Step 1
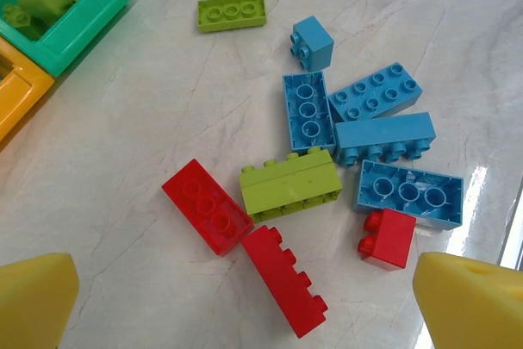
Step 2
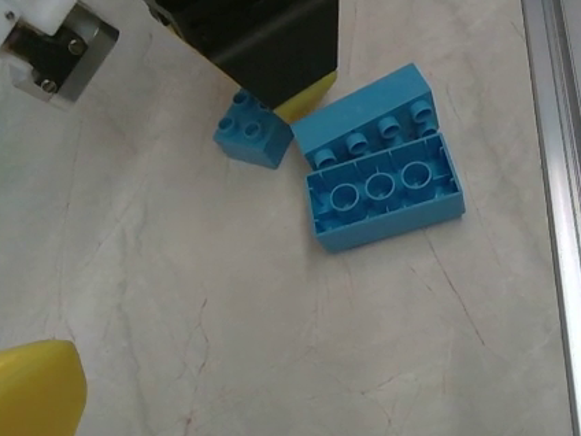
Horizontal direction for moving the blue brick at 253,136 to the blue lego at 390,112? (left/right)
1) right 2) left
1

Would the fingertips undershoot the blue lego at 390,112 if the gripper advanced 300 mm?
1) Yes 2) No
2

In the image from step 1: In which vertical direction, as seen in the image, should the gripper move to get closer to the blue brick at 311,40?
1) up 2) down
1

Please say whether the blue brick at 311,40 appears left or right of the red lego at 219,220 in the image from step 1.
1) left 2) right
2

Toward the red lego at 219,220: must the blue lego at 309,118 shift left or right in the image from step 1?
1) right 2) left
2

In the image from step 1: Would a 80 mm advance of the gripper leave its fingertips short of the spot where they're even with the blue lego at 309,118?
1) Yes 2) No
1

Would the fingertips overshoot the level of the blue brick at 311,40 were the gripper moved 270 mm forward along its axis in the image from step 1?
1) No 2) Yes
2

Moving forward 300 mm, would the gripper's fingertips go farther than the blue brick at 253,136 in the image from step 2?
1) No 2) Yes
2

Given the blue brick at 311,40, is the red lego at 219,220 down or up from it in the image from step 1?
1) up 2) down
2

